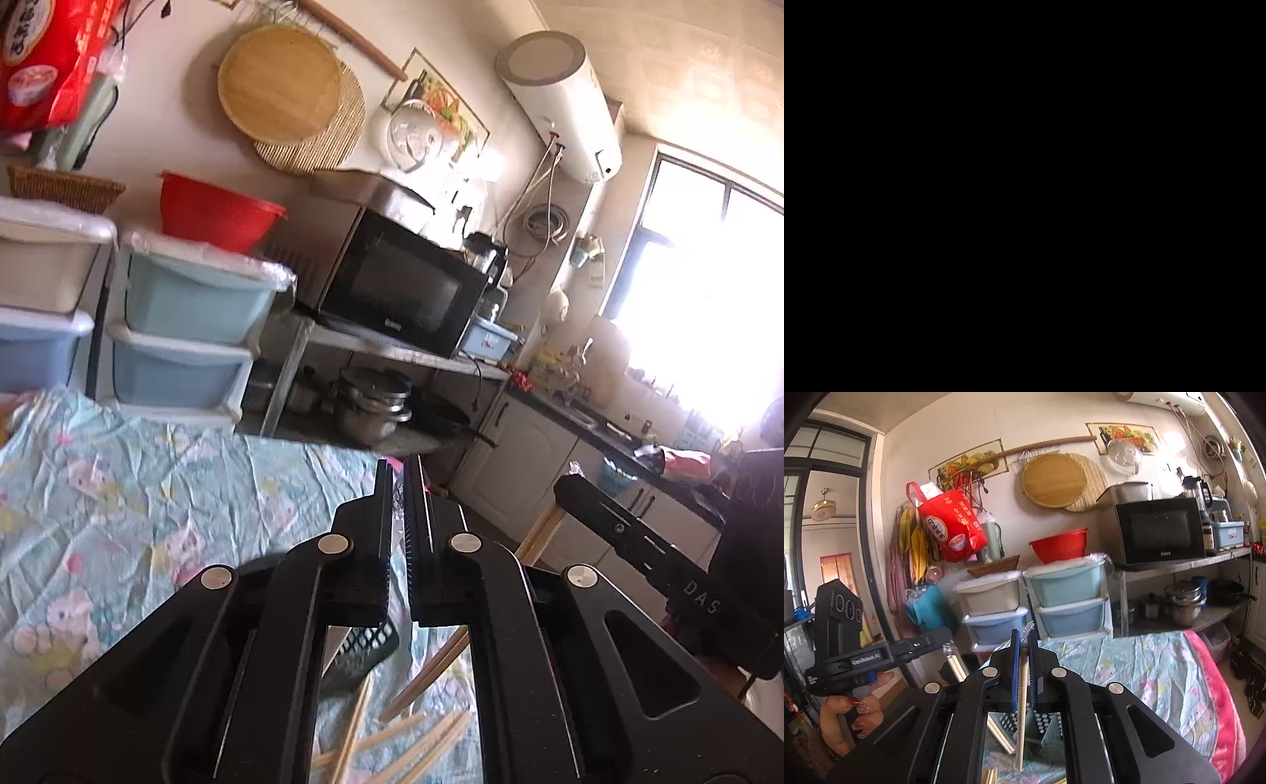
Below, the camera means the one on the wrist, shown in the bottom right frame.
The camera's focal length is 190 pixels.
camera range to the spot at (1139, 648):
49.9 centimeters
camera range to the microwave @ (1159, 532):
56.3 centimeters
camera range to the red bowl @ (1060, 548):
74.0 centimeters
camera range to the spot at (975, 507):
105.3 centimeters
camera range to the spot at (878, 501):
112.9 centimeters
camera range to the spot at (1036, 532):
104.5 centimeters
